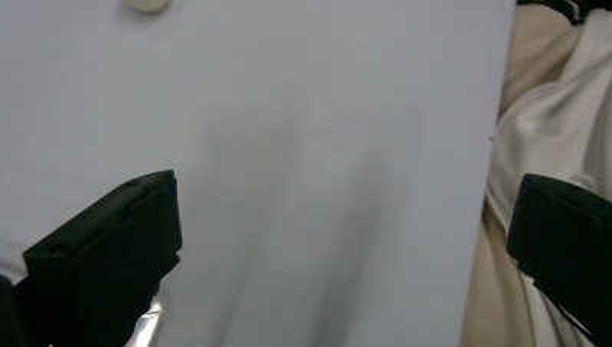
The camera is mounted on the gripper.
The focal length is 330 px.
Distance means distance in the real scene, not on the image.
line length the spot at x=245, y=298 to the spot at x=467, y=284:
13 cm
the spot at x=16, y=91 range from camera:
25 cm
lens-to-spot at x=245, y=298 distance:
20 cm
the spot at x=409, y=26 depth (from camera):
25 cm
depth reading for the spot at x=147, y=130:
24 cm
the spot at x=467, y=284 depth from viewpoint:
20 cm
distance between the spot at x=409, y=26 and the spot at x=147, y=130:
21 cm
